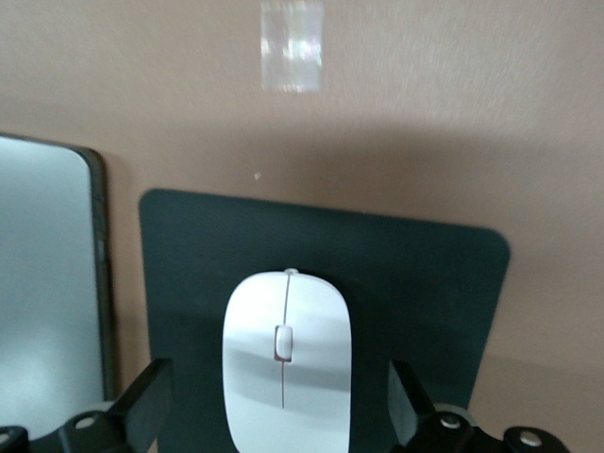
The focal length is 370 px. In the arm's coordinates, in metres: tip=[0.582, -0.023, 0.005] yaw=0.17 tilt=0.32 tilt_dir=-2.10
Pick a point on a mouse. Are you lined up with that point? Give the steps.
Mouse: pixel (286, 329)
Spot straight below the gripper: (282, 368)
Gap right in the picture ≈ 0.002 m
Gap up in the picture ≈ 0.020 m
Picture right, in the arm's axes = (cos(yaw), sin(yaw)) = (cos(0.17), sin(0.17)) = (0.986, 0.169)
Picture up, in the arm's axes = (-sin(yaw), cos(yaw)) = (-0.169, 0.986)
Move = gap right * picture right + gap up * picture up = 0.002 * (0.986, 0.169) + 0.020 * (-0.169, 0.986) = (-0.001, 0.020) m
Goal = tip + move = (0.582, -0.023) + (-0.001, 0.020) = (0.581, -0.003) m
Distance to move = sqrt((-0.001)^2 + 0.020^2) = 0.02002 m
Lined up (within 0.02 m)? 0.02002 >= 0.02, so no
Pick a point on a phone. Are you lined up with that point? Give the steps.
Phone: pixel (55, 315)
Spot straight below the gripper: (282, 368)
Gap right in the picture ≈ -0.122 m
Gap up in the picture ≈ 0.012 m
Picture right, in the arm's axes = (cos(yaw), sin(yaw)) = (cos(0.17), sin(0.17)) = (0.986, 0.169)
Picture up, in the arm's axes = (-sin(yaw), cos(yaw)) = (-0.169, 0.986)
Move = gap right * picture right + gap up * picture up = -0.122 * (0.986, 0.169) + 0.012 * (-0.169, 0.986) = (-0.122, -0.009) m
Goal = tip + move = (0.582, -0.023) + (-0.122, -0.009) = (0.460, -0.032) m
Distance to move = sqrt((-0.122)^2 + (-0.009)^2) = 0.122 m
Lined up (within 0.02 m)? 0.122 >= 0.02, so no
